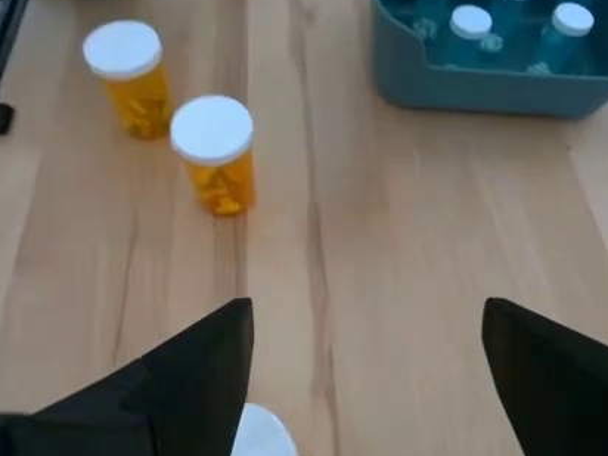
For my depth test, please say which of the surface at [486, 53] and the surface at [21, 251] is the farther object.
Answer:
the surface at [486, 53]
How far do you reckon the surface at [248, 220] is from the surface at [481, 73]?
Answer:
182 millimeters
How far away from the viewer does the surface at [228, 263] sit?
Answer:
295 millimeters
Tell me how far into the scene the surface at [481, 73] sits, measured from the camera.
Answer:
311 millimeters
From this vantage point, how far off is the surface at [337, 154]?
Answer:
337 millimeters
